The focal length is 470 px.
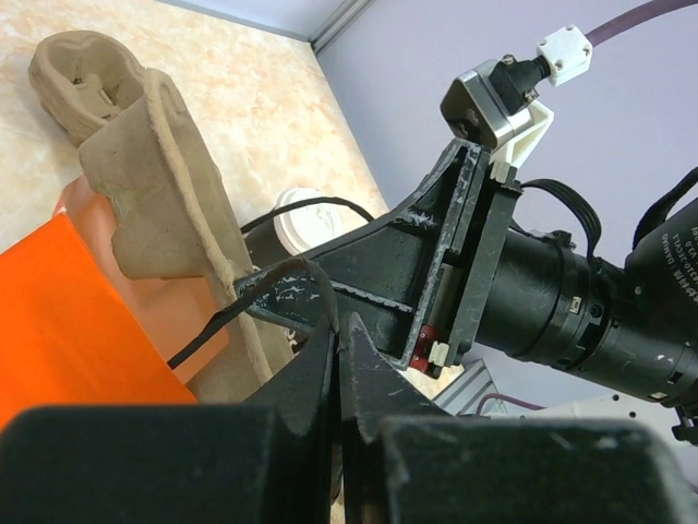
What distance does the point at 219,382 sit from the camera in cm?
20.8

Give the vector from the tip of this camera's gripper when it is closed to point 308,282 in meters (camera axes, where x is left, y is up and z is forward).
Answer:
(0.015, 0.011, 0.055)

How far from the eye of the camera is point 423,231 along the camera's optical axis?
0.203m

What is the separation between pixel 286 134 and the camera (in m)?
0.767

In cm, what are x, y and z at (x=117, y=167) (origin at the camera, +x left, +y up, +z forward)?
(9.6, 3.9, 19.2)

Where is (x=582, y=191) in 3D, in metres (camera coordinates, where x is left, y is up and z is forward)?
(-0.376, 0.113, 0.762)

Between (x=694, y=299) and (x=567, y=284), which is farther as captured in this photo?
(x=567, y=284)

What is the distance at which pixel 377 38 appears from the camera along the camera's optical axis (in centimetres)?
92.6

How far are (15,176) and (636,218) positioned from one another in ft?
2.653

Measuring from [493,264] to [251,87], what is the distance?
2.157 ft

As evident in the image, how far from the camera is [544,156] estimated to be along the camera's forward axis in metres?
0.786

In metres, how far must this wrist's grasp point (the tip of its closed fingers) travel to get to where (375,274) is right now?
0.058

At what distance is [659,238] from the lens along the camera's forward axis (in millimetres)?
187

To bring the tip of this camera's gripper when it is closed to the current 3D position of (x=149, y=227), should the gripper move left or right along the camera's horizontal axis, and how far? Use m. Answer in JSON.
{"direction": "left", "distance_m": 0.078}

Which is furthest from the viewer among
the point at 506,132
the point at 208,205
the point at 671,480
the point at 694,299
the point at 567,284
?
the point at 208,205

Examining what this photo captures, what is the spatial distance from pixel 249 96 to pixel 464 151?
61.5 cm

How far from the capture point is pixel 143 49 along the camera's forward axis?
24.38 inches

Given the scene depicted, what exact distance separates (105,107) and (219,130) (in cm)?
18.3

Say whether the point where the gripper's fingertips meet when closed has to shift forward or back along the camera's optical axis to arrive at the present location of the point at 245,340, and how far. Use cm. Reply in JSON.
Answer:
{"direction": "forward", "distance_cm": 5.3}

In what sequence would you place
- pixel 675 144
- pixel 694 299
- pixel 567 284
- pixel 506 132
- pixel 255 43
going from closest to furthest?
1. pixel 694 299
2. pixel 567 284
3. pixel 506 132
4. pixel 675 144
5. pixel 255 43

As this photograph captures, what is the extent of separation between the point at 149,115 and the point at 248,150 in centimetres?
52.3

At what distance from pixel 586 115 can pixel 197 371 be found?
74.0 cm

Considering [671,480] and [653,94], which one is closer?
[671,480]

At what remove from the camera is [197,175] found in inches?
10.04

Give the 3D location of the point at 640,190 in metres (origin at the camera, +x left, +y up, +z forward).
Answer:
(-0.439, 0.108, 0.714)

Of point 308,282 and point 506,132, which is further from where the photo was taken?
point 506,132

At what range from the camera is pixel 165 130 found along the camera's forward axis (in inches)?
7.12
